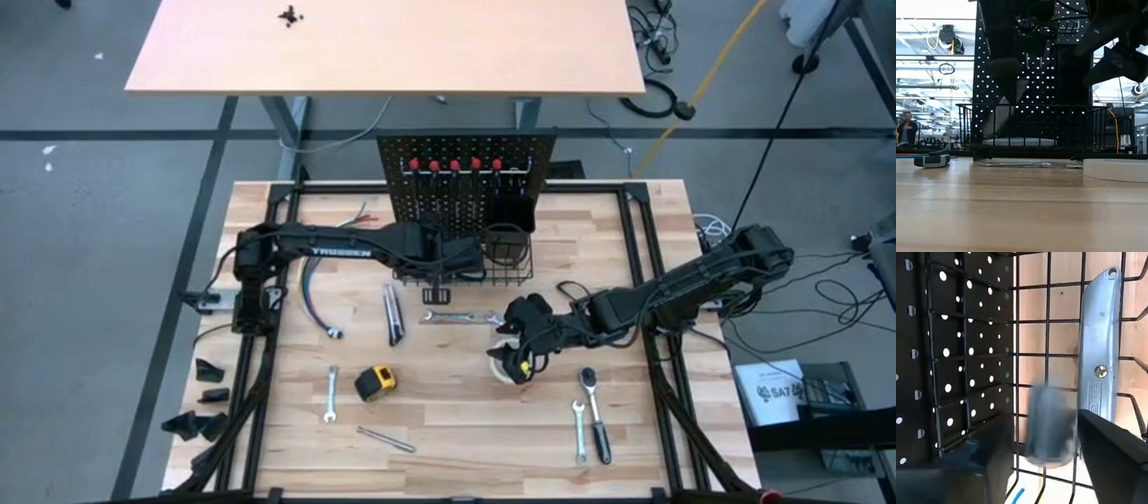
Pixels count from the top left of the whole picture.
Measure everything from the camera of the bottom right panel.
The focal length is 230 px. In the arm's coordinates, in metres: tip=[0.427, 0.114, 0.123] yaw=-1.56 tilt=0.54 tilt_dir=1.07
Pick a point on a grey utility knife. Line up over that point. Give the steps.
Grey utility knife: at (1098, 357)
Where the gripper would land: (1087, 396)
Gap right in the picture ~ 0.007 m
Gap up in the picture ~ 0.030 m
Picture right, in the arm's axes = (cos(yaw), sin(yaw)) = (cos(-1.56), sin(-1.56)) = (0.011, -1.000)
Picture up, in the arm's axes = (-sin(yaw), cos(yaw)) = (1.000, 0.011)
Move = gap right * picture right + gap up * picture up = 0.007 * (0.011, -1.000) + 0.030 * (1.000, 0.011) = (0.030, -0.007) m
New position = tip + move = (0.427, 0.114) + (0.030, -0.007) = (0.457, 0.107) m
Distance to move = sqrt(0.030**2 + (-0.007)**2) = 0.031 m
Lined up already (within 0.02 m)? 0.031 >= 0.02, so no
